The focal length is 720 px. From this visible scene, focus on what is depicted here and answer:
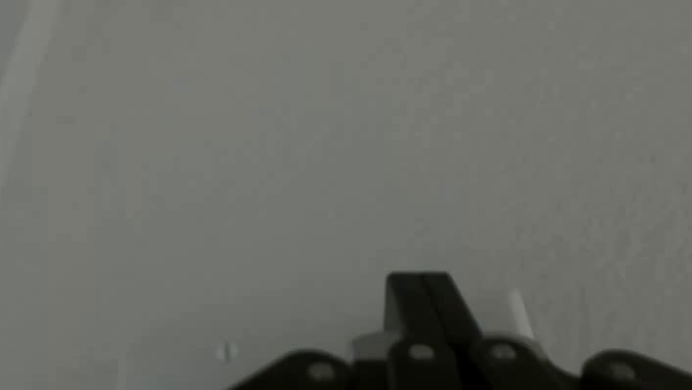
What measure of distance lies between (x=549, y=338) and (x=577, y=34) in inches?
5.16

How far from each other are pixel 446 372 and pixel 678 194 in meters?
0.123

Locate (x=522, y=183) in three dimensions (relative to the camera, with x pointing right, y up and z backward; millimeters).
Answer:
(54, 3, -226)

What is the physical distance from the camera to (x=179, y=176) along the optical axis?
25.8 cm

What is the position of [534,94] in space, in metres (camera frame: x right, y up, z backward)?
(0.064, 0.034, -0.254)

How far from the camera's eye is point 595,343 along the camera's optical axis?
184mm

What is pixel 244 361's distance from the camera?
19.2 centimetres

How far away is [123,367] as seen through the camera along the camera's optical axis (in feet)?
0.660

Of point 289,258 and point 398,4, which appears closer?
point 289,258

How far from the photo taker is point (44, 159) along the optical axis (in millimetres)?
280

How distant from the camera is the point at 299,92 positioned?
28.0 centimetres

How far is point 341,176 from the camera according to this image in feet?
0.797

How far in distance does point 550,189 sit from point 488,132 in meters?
0.033

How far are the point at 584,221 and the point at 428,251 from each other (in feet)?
0.146

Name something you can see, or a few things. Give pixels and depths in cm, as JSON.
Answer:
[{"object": "plate", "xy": [174, 359], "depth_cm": 19.7}]

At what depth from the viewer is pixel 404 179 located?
0.778 ft

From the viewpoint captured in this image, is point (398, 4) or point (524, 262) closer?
point (524, 262)
